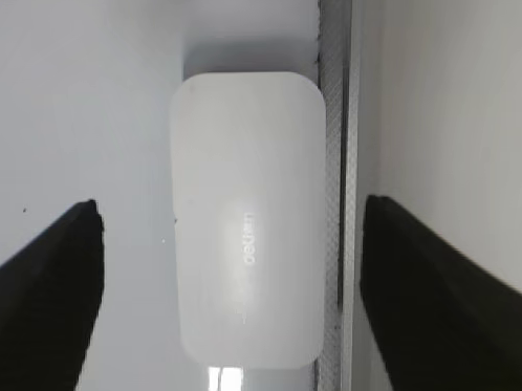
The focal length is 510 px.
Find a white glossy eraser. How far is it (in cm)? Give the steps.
Position in the image: (247, 138)
Edges: (177, 220), (324, 220)
Apparent size = 324 - 177 = 147 px
Actual size ~ 6.7 cm
Depth = focal length * actual size / apparent size = 510 * 6.7 / 147 = 23.2 cm
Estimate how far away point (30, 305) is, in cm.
8.1
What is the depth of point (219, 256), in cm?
23.8
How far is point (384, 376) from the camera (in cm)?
26.9
